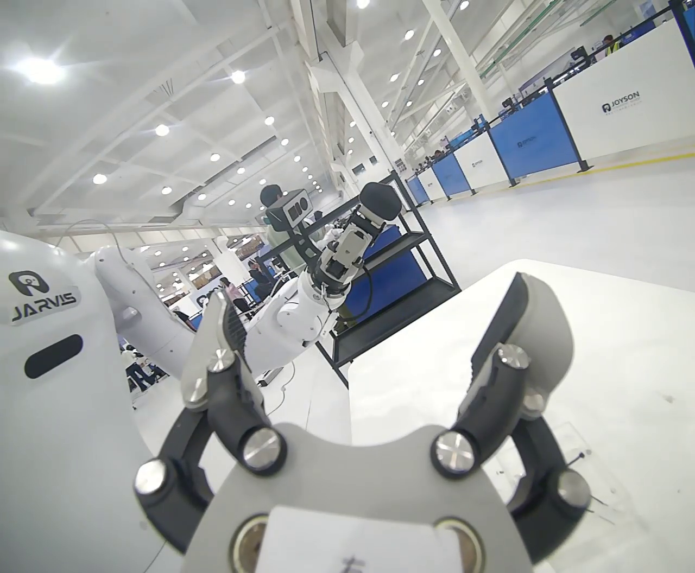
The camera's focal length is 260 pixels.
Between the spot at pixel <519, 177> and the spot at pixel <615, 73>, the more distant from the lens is the spot at pixel <519, 177>.
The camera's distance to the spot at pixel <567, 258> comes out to 1.8 m.
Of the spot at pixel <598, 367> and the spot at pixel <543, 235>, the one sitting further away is the spot at pixel <543, 235>.
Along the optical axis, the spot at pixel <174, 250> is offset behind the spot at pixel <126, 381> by 5.2 m.
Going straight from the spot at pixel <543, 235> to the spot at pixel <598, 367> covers 2.4 m.
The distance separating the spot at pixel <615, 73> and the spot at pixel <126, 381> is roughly 3.9 m.
